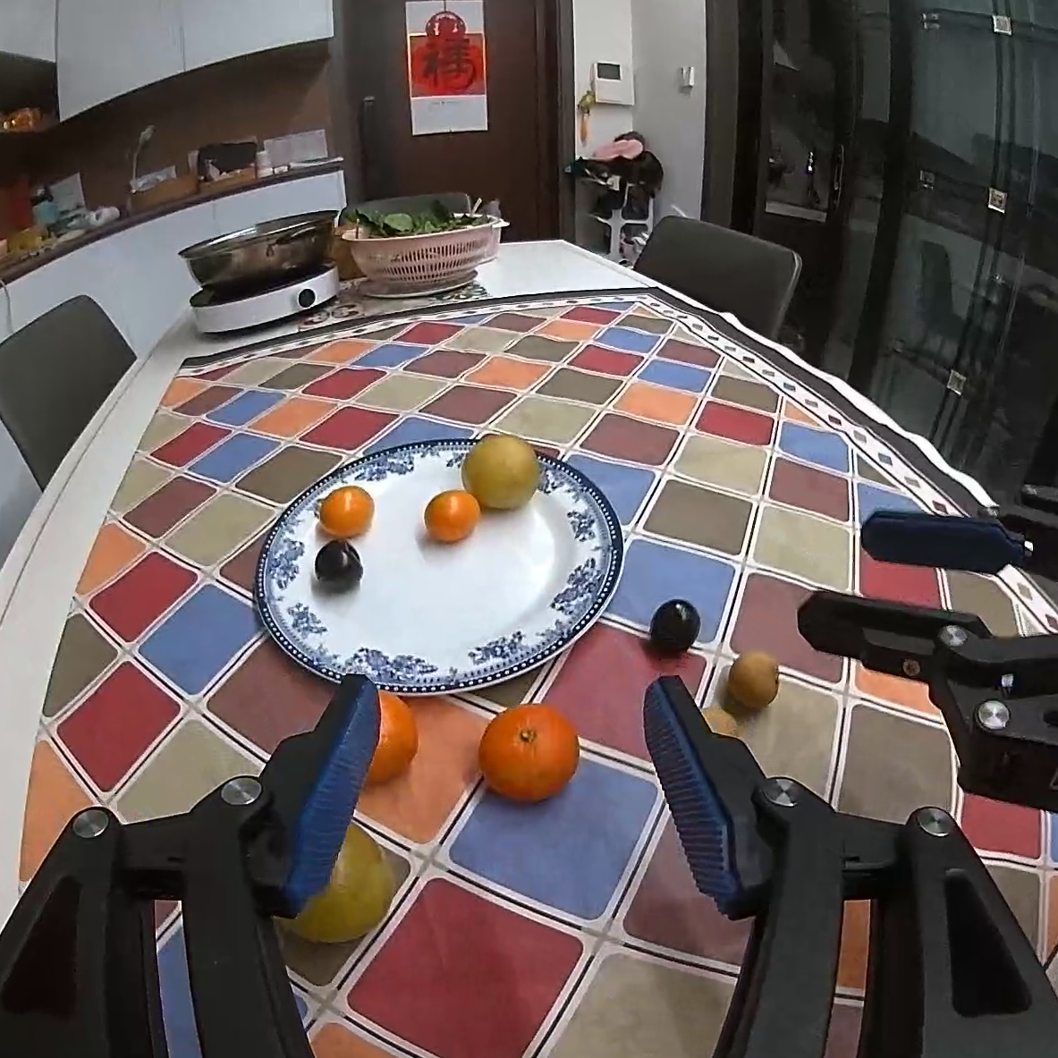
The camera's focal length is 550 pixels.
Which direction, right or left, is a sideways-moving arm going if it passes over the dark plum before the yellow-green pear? right
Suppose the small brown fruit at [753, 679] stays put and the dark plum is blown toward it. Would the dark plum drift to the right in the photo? yes
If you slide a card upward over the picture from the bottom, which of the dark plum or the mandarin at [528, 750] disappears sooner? the mandarin
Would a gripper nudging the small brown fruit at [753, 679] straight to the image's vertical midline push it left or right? left
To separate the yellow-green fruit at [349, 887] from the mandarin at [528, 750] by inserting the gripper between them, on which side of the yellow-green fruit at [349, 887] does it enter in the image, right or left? right
